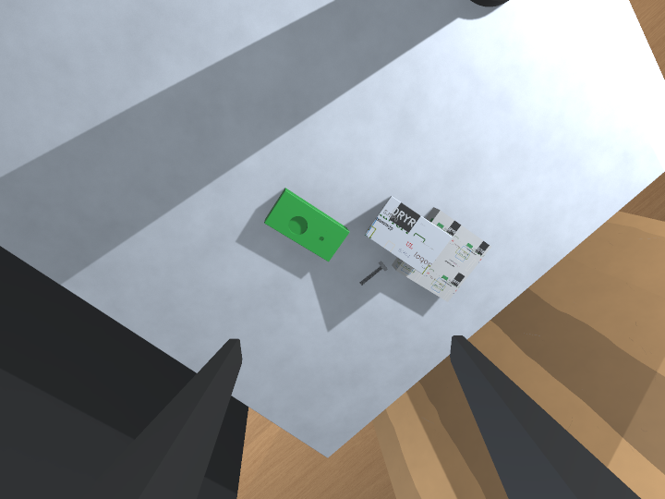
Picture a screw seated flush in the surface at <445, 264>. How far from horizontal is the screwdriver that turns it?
Around 90°
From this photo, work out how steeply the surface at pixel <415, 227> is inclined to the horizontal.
Around 19°
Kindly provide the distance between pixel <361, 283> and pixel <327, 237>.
Around 8.4 centimetres
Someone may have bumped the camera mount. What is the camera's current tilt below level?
Around 70°
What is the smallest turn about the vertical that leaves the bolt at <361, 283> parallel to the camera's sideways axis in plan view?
Around 39°
